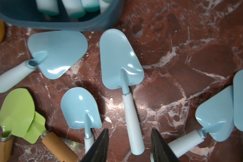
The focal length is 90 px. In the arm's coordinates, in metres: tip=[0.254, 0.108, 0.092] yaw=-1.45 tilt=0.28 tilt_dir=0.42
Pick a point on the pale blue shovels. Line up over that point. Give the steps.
Pale blue shovels: pixel (121, 59)
Where the gripper would land: (134, 99)
Gap right in the picture ≈ -0.022 m
Gap up in the picture ≈ 0.066 m
Picture right, in the arm's axes = (cos(yaw), sin(yaw)) = (cos(-1.45), sin(-1.45)) = (0.121, -0.993)
Picture up, in the arm's axes = (-sin(yaw), cos(yaw)) = (0.993, 0.121)
Move = gap right · picture right + gap up · picture up = -0.022 · (0.121, -0.993) + 0.066 · (0.993, 0.121) = (0.063, 0.030) m
Goal = tip + move = (0.254, 0.108) + (0.063, 0.030) = (0.317, 0.138) m
Distance to move = √(0.063² + 0.030²) = 0.070 m
Lined up before the move (within 0.02 m)? 0.070 ≥ 0.02, so no
